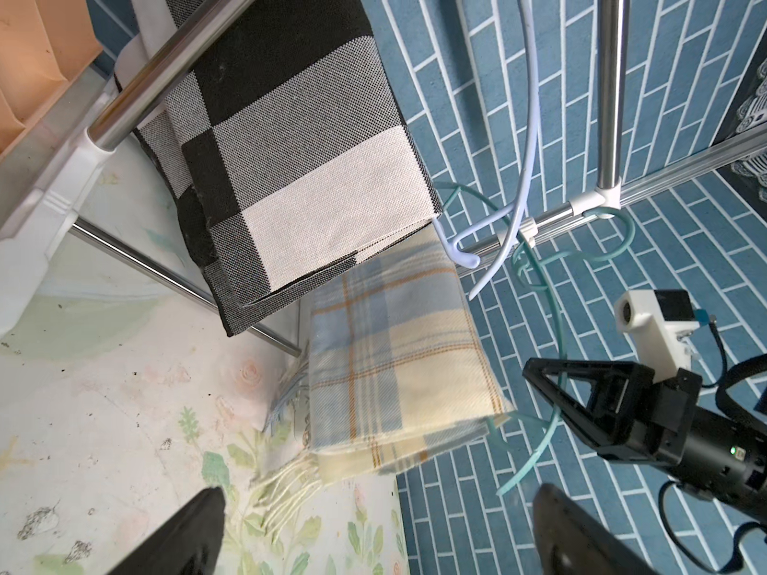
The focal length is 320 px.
Report fingertip-to-plaid scarf at (395,380) range.
around 0.251 m
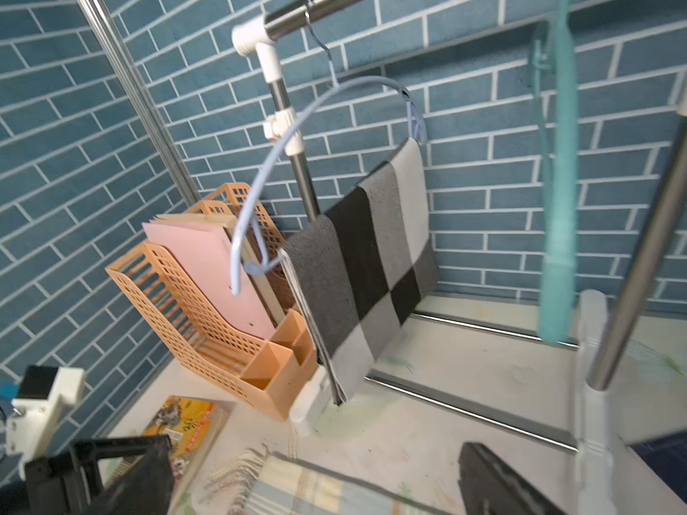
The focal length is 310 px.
Report fingertip-to-plaid cloth at (359,264) range.
around 0.335 m
